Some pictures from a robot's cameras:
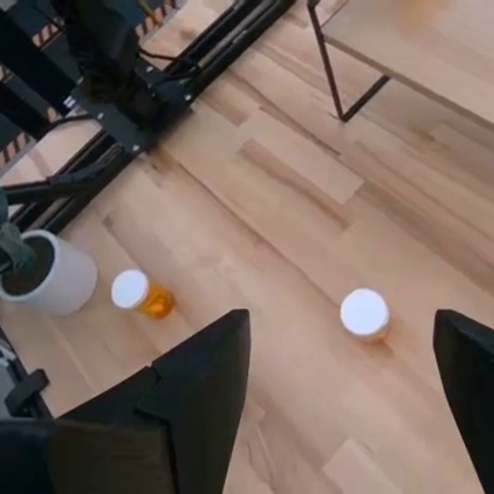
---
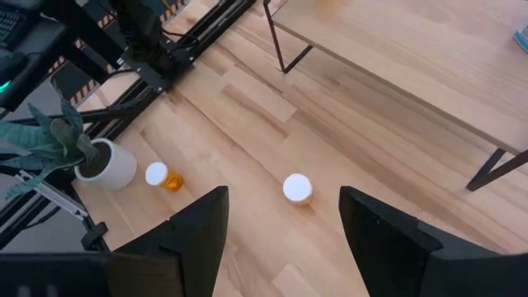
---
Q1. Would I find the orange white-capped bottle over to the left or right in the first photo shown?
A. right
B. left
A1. B. left

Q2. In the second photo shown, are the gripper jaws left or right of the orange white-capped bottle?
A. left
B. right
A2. B. right

